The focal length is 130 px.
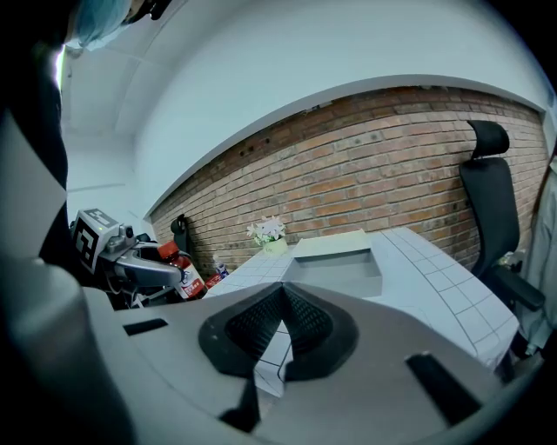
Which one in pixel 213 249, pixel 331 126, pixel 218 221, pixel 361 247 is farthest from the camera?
pixel 213 249

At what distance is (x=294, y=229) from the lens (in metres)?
0.75

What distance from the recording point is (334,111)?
524 millimetres

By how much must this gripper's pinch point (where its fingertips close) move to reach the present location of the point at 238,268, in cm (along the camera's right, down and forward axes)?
(-20.1, 19.3, 51.4)

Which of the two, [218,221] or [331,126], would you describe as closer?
[331,126]

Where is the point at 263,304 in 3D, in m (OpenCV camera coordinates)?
(-0.011, 0.054, 0.075)

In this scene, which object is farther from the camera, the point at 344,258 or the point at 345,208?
the point at 345,208

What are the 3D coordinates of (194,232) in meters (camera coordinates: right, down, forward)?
(-0.862, 0.125, 1.181)

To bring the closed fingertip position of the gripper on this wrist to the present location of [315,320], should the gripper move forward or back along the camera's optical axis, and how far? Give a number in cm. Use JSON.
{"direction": "back", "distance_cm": 4.5}

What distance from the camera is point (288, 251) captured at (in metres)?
0.68

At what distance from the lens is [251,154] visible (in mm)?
758

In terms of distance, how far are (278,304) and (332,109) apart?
31.82 inches

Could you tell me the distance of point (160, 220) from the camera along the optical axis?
61.27 inches

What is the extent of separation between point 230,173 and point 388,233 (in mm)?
996

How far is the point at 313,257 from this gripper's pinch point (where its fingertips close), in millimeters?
336

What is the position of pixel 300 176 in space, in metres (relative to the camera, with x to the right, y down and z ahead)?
(0.107, -0.229, 0.672)

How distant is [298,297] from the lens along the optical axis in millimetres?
79

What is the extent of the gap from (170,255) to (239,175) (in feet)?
2.48

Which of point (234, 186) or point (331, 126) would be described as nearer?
point (331, 126)

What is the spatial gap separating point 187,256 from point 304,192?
603 millimetres

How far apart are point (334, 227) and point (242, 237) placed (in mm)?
624

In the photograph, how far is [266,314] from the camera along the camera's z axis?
7.7cm

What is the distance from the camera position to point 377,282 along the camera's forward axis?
9.04 inches

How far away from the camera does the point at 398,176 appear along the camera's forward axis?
48.1 centimetres

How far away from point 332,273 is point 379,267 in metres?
0.17

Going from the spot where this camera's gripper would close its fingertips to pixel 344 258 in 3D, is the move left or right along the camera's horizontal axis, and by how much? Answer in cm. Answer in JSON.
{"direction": "right", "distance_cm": 20.6}

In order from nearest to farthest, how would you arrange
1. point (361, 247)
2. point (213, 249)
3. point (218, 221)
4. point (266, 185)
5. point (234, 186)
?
point (361, 247) < point (266, 185) < point (234, 186) < point (218, 221) < point (213, 249)
